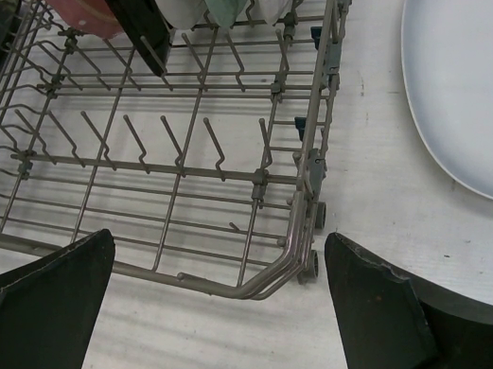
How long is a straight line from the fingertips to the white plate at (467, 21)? That's about 398 mm.
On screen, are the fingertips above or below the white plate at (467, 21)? In the shot, the fingertips are below the white plate at (467, 21).
